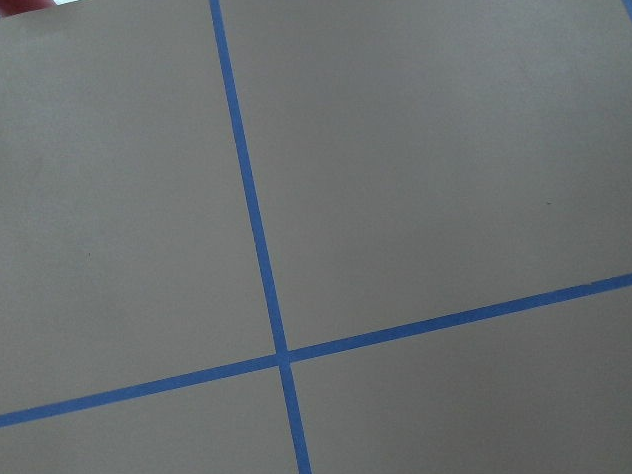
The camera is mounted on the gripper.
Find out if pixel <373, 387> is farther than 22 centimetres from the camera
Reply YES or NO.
YES.
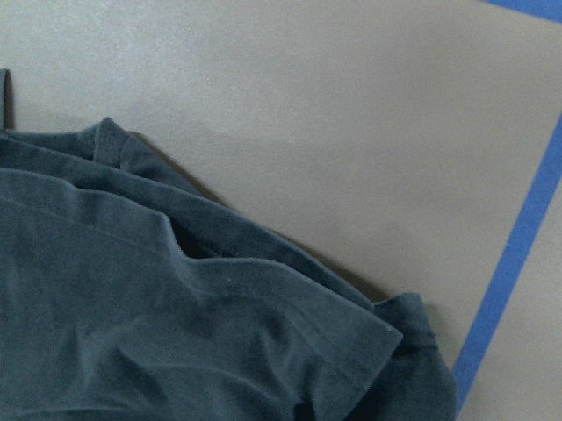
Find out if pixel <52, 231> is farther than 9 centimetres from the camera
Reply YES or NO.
YES.
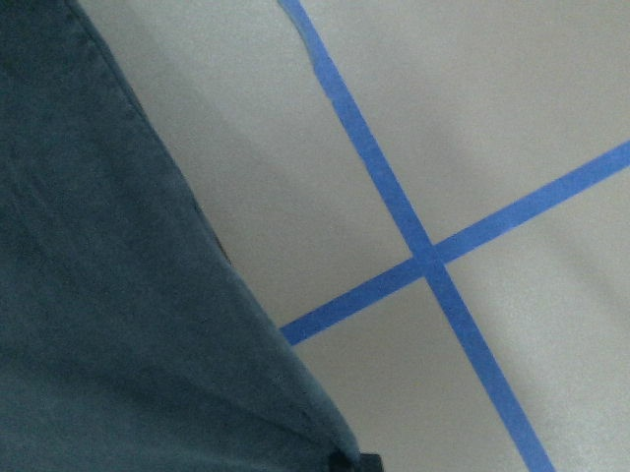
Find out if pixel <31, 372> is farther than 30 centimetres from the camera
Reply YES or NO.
NO.
